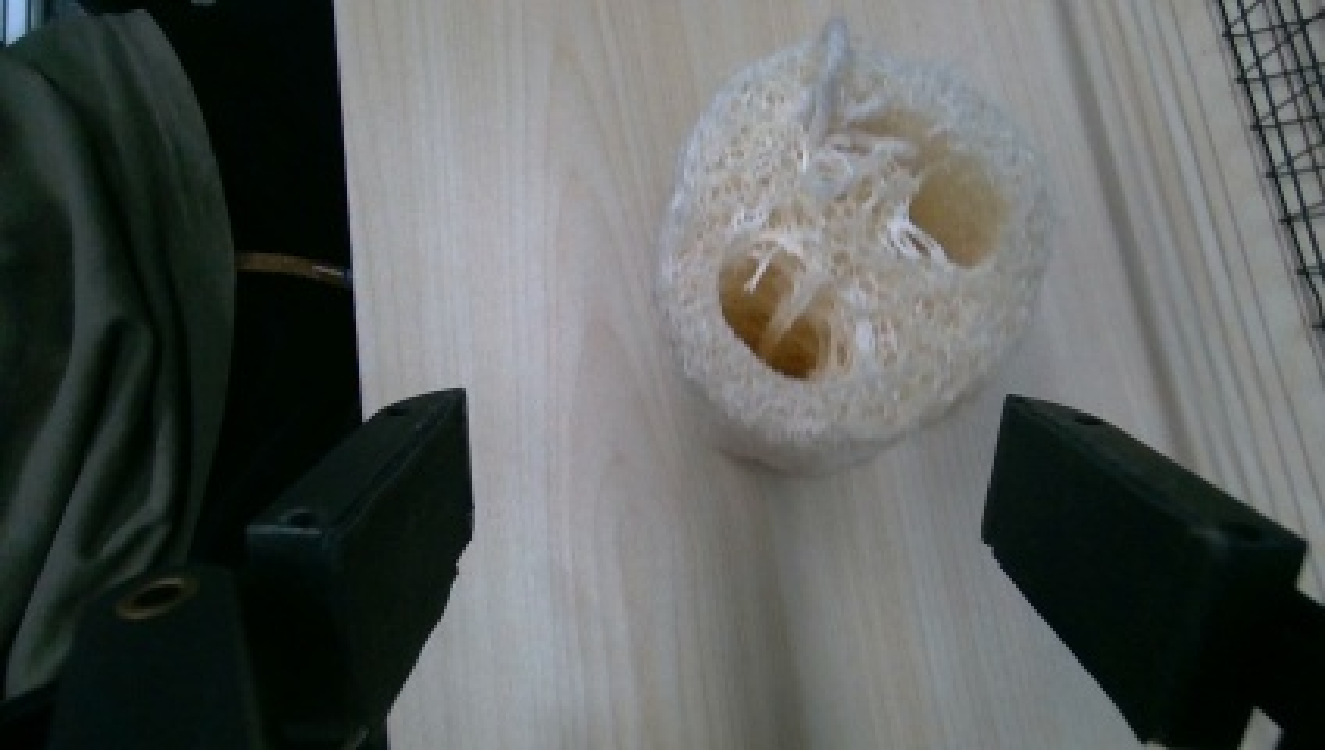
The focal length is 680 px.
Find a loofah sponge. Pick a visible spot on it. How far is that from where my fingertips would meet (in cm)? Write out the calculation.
Where the fingertips would meet: at (714, 427), depth ~ 11.2 cm
Loofah sponge: at (857, 226), depth ~ 10.2 cm
Forward = object depth - fingertip depth = 10.2 - 11.2 = -1.0 cm
Right of the fingertips ~ 2.1 cm
Down from the fingertips ~ -3.1 cm
Total distance = sqrt(forward**2 + right**2 + down**2) = sqrt((-1.0)**2 + 2.1**2 + (-3.1)**2) = 3.9 cm
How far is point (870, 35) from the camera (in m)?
0.192
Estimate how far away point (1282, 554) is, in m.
0.061
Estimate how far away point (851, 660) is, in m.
0.167
